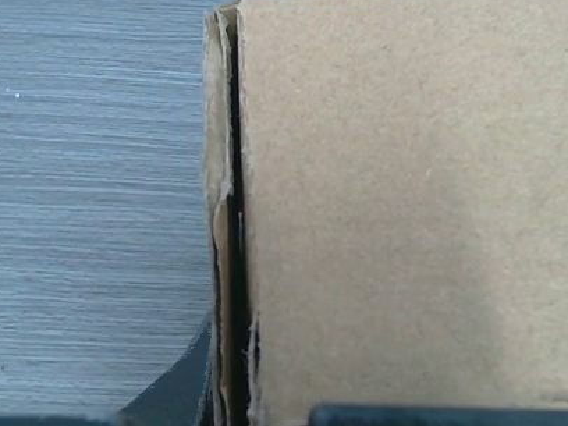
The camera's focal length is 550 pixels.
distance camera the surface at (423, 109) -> 6.9 centimeters.
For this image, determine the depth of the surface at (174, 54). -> 30.2 centimeters.
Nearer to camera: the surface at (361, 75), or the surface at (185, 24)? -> The surface at (361, 75).
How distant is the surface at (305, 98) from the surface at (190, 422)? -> 4.7 centimeters.
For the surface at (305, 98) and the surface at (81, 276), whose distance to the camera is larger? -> The surface at (81, 276).
